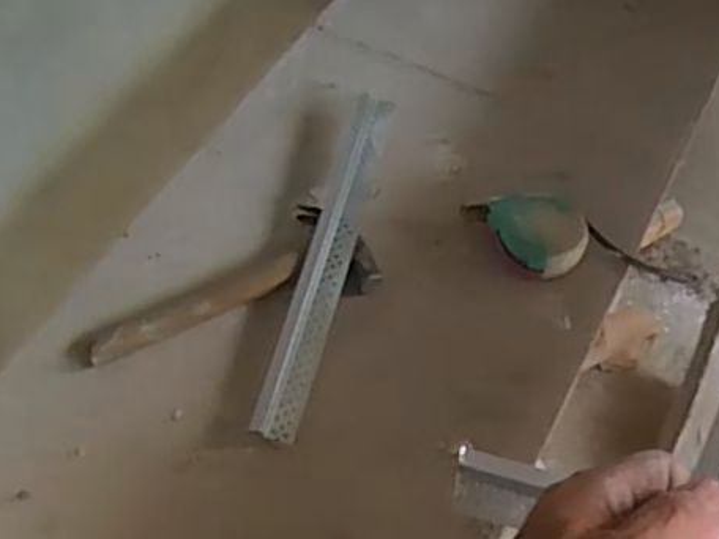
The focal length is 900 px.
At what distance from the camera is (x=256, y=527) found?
0.68 meters

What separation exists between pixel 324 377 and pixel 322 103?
32.0 cm

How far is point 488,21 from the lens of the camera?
102.0 cm

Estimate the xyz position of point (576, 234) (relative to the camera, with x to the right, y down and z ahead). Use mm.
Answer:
(191, -31, 805)

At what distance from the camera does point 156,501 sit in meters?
0.69

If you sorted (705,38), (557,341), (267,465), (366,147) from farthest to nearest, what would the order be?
(705,38) > (366,147) > (557,341) > (267,465)

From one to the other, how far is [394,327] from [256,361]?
0.404ft

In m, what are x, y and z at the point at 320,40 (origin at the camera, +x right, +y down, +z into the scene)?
(-0.043, -0.257, 1.012)

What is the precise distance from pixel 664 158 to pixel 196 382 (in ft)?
1.65

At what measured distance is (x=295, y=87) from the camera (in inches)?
37.91

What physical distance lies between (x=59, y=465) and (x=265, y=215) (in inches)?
11.62

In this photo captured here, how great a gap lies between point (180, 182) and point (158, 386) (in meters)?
0.23

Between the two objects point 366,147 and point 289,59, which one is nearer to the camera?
point 366,147

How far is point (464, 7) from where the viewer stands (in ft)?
3.35

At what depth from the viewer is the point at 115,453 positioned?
0.71m

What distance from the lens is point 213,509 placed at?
69.0 cm

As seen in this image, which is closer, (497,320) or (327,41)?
(497,320)

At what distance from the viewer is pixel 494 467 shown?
0.53 metres

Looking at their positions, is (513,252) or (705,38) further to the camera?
(705,38)

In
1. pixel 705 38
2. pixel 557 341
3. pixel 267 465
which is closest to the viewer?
pixel 267 465

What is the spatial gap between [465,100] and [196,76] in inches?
22.31

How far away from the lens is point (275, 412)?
2.412 ft

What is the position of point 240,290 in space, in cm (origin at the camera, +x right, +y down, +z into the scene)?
(-10.5, 1.9, 79.6)
